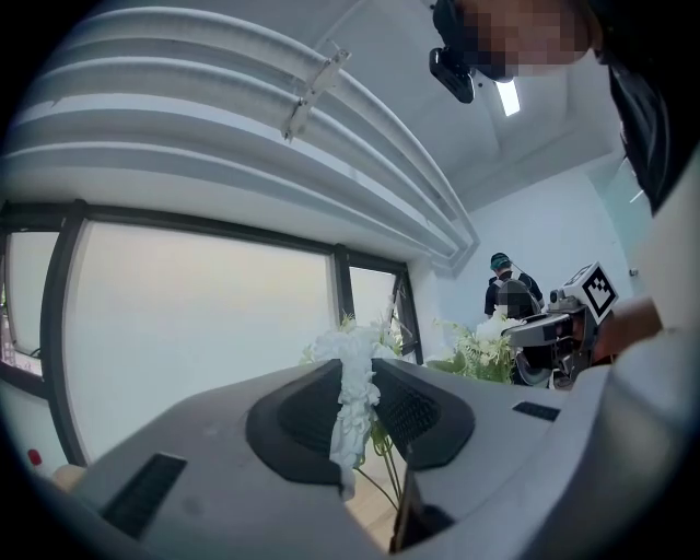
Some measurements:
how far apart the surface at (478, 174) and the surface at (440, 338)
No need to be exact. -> Around 2.5 m
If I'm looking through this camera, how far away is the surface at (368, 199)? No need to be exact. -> Around 1.0 m
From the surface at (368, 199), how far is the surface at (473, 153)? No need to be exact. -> Around 2.3 m
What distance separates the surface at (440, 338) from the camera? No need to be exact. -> Around 1.4 m
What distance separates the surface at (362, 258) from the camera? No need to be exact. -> Around 1.3 m
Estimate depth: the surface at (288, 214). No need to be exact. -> Around 0.8 m
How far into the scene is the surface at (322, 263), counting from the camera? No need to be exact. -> Around 1.1 m
